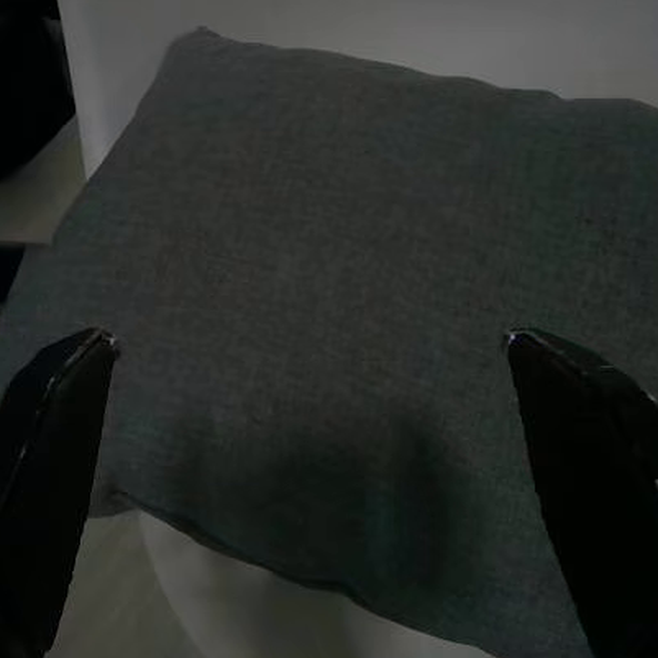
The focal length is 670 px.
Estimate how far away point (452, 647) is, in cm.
30.1
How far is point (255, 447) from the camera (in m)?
0.246
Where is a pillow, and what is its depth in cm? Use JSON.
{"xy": [392, 314], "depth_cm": 23.8}
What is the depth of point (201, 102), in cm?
32.0
